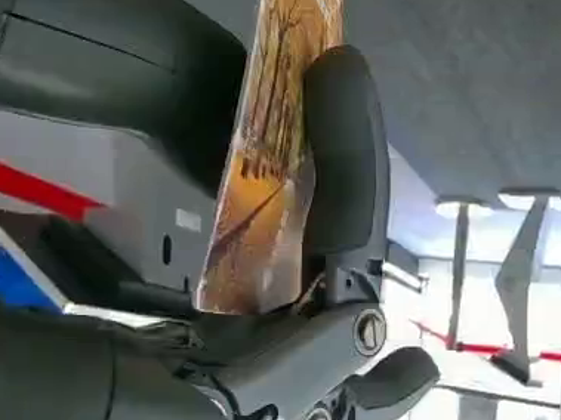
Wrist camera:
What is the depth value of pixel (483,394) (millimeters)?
About 5375 mm

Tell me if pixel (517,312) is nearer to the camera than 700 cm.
Yes

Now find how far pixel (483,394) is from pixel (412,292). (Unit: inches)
About 41.6 in

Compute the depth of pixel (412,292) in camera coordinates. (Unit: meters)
About 5.809 m

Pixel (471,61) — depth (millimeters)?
About 2198 mm

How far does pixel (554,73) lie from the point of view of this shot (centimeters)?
About 218.3 cm

